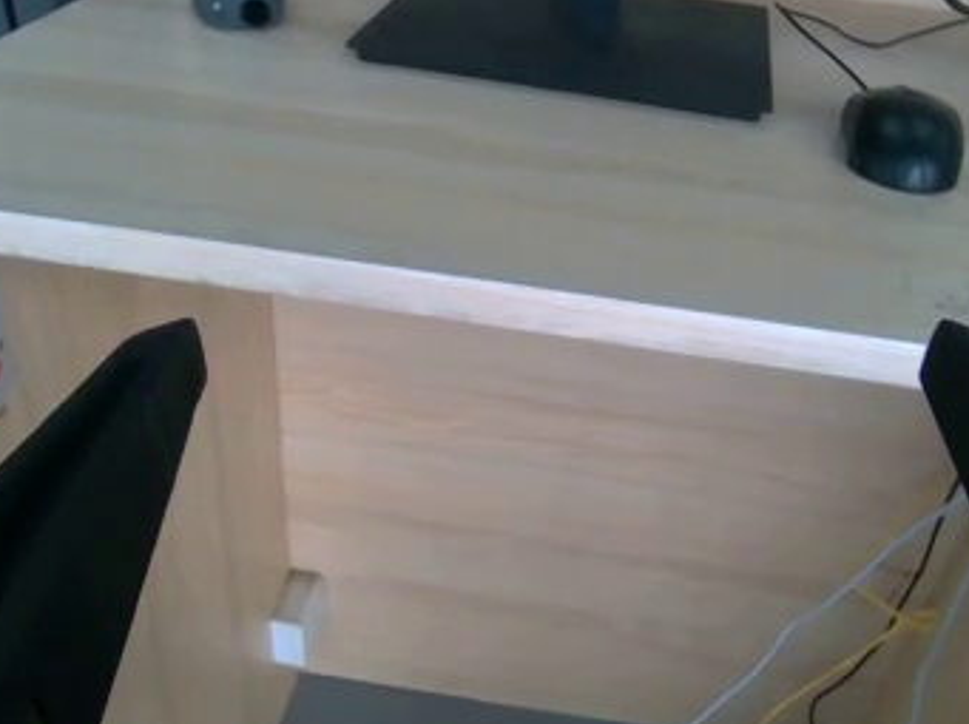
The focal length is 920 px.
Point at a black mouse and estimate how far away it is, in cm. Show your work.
Location: (905, 137)
Endpoints: (842, 140), (961, 140)
Span in the image = 961 − 842 = 119 px
Actual span ≈ 5.2 cm
Distance = focal length × actual span ÷ span in the image = 920 × 5.2 ÷ 119 = 40.2 cm
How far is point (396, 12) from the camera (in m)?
0.53
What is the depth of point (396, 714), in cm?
116.8
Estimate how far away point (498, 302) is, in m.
0.32
